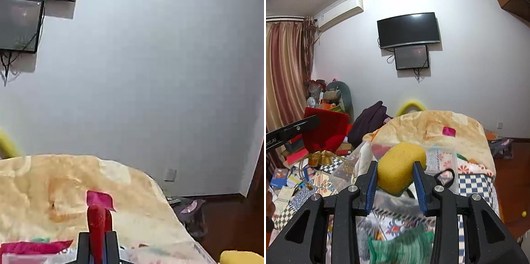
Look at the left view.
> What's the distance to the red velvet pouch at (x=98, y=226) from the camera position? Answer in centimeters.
About 10.3 centimeters
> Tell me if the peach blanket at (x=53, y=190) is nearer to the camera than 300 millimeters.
No
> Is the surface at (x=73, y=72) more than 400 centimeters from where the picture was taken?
No
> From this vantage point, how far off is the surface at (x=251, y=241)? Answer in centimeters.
About 184.5 centimeters
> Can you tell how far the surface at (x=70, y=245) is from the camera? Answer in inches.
About 20.7 inches
